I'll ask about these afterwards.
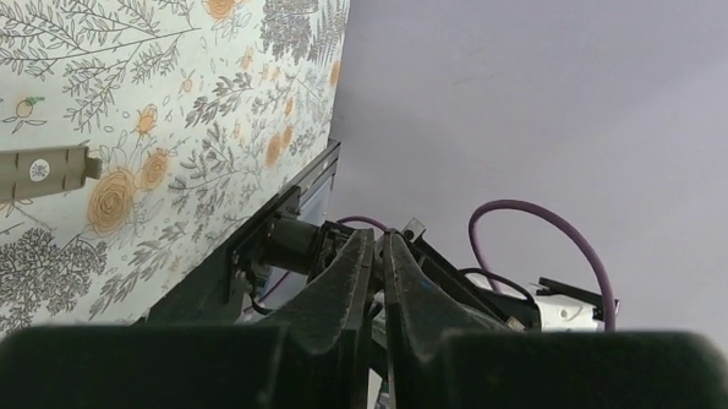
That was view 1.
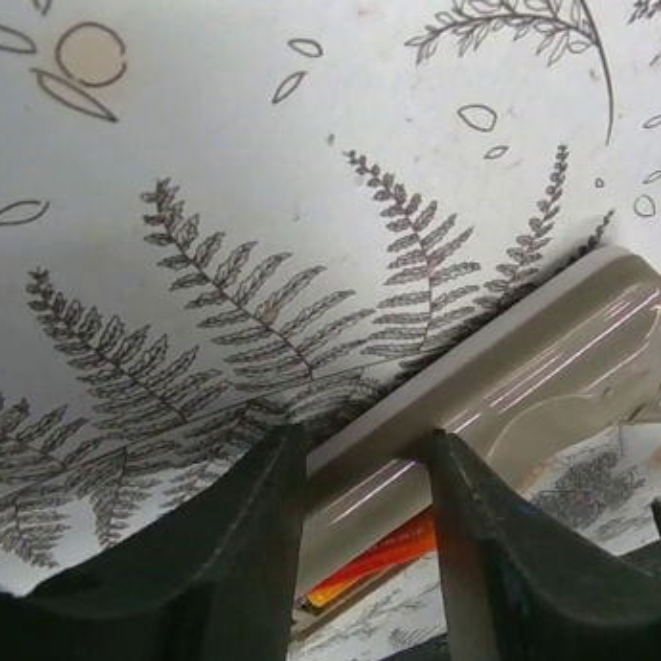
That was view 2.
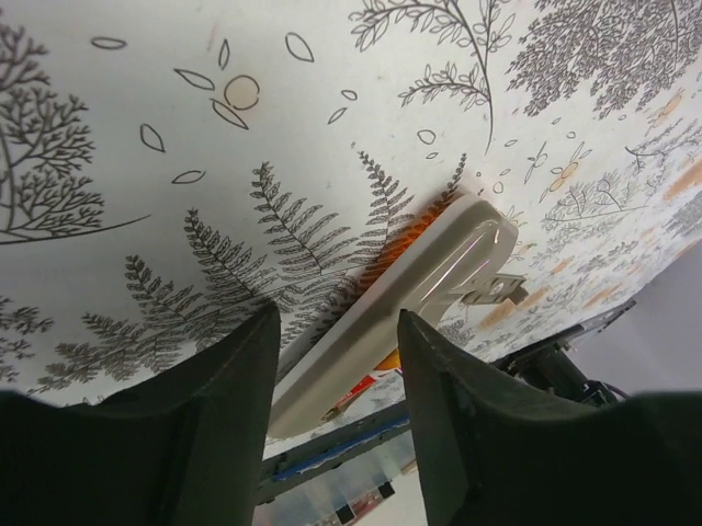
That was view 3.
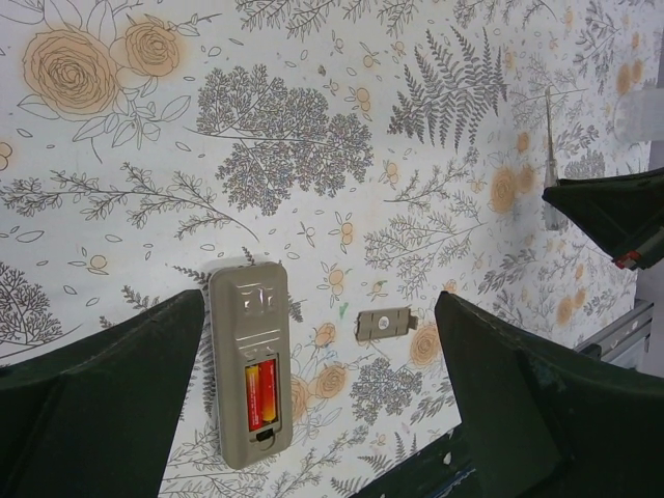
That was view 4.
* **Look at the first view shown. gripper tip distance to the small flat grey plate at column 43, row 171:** 184 millimetres
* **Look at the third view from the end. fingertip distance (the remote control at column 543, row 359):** 39 millimetres
